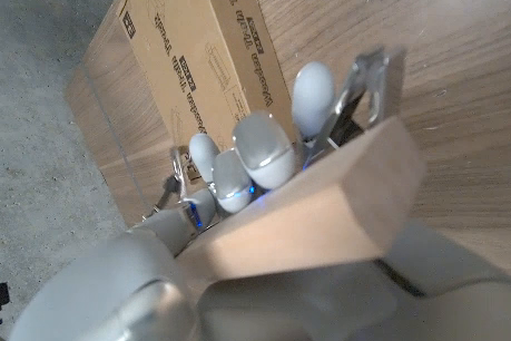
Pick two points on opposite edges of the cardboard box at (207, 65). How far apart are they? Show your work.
Real span ≈ 15.1 cm
Edges: (149, 85), (272, 44)
Span in the image = √((272 - 149)² + (85 - 44)²) = 130 px
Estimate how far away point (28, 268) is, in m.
0.653
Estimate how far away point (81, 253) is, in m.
0.737
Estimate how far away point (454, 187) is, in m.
0.202
